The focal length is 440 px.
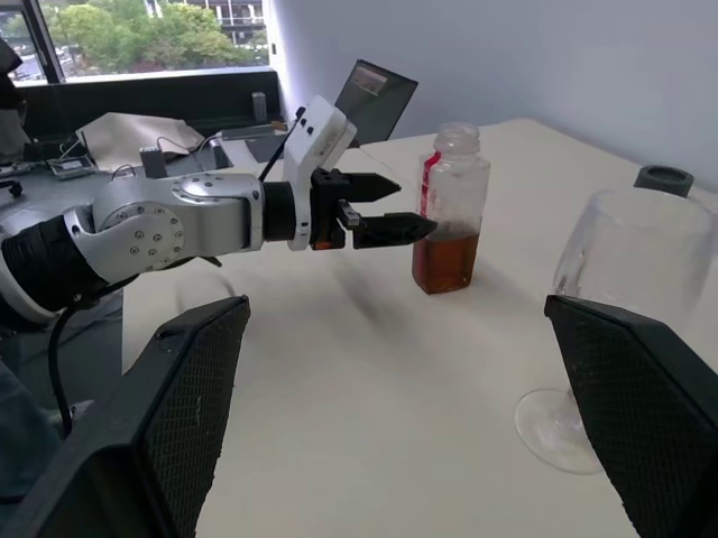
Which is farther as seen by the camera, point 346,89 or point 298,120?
point 346,89

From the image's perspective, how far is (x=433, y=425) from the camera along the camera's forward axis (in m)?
0.310

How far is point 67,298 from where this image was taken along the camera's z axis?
29.6 cm

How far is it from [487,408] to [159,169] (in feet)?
3.859

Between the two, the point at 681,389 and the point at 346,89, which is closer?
the point at 681,389

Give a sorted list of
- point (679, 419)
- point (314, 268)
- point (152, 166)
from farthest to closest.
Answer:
1. point (152, 166)
2. point (314, 268)
3. point (679, 419)

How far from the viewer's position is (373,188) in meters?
0.391

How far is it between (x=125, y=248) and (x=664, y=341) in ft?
0.976

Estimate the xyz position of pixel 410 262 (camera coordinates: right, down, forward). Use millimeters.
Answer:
(55, -7, 469)

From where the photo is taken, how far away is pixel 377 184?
1.284 feet

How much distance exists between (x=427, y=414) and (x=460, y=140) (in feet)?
0.690

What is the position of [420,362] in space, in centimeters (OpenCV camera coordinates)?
(5.0, 7.6, 35.8)

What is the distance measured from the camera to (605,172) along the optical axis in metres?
0.651

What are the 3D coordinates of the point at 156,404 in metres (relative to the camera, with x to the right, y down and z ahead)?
(-0.028, 0.018, 0.060)

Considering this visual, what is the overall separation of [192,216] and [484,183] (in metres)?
0.234

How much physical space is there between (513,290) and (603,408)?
361mm

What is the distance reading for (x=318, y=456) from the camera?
0.294 m

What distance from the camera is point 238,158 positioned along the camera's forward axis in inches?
36.04

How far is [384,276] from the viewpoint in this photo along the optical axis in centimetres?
45.2

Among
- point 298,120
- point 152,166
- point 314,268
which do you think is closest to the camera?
point 298,120

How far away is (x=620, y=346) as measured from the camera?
0.249 feet

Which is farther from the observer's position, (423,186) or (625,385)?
(423,186)
